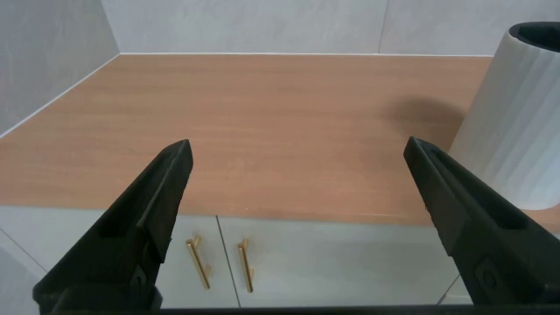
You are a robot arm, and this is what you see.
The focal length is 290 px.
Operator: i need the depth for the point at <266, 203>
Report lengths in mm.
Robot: 395 mm
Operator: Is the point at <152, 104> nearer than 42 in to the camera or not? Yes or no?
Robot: yes
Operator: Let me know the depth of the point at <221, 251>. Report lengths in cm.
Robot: 48.5 cm
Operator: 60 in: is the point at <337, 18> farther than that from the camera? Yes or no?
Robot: no
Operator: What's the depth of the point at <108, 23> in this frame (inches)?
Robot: 32.8 in
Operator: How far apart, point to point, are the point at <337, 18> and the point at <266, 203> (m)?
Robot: 0.639 m
